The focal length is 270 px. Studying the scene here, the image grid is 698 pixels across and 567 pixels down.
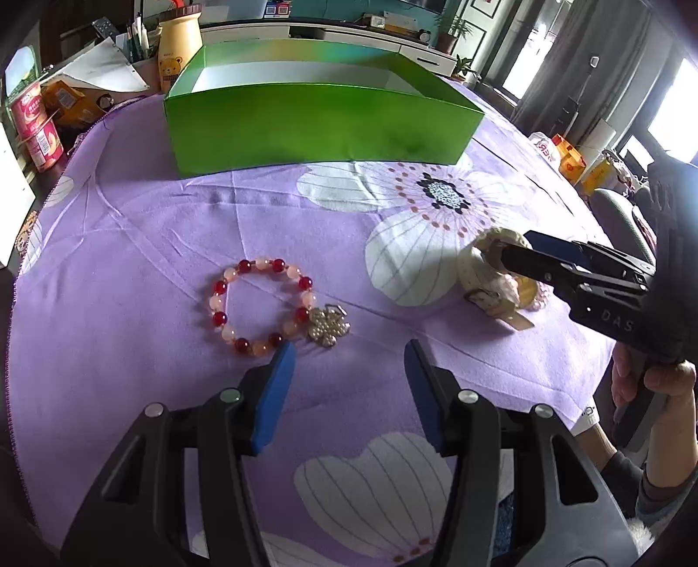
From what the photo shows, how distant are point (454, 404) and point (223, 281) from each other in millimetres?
131

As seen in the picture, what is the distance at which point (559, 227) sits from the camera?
271mm

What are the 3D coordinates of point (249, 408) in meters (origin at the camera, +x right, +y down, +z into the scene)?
(-0.029, 0.038, 0.066)

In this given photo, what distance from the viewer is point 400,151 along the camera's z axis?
0.228 metres

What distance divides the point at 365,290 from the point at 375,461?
0.323 feet

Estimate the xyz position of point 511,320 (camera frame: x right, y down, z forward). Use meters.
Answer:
(0.114, 0.031, 0.162)

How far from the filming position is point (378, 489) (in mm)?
102

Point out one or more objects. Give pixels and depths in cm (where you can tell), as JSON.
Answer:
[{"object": "watch", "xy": [484, 275], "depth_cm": 16.6}, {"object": "pearl flower charm", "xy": [328, 326], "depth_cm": 13.8}, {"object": "yellow bear bottle", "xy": [179, 48]}]

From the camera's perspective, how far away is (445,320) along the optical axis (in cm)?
16.2

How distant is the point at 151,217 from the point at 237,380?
0.132 meters

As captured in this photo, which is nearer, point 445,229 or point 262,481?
point 262,481

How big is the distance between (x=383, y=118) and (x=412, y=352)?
0.592ft

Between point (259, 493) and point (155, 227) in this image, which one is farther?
point (155, 227)

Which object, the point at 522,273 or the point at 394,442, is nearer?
the point at 394,442

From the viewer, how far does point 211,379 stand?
0.115 meters

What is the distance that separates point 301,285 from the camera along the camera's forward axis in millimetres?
150

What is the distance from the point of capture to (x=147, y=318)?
0.119 metres

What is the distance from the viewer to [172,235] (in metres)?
0.149
